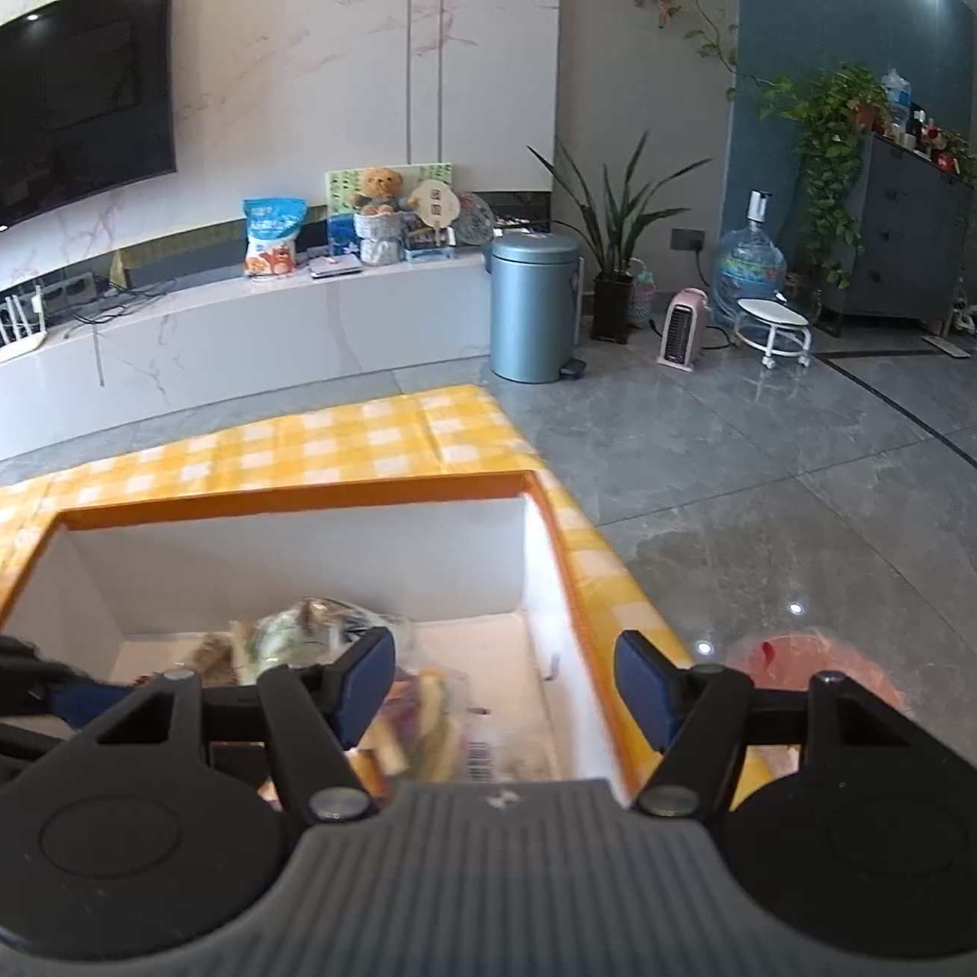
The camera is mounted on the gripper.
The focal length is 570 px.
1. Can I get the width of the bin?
About 23.9 centimeters
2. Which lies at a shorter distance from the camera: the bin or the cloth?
The cloth
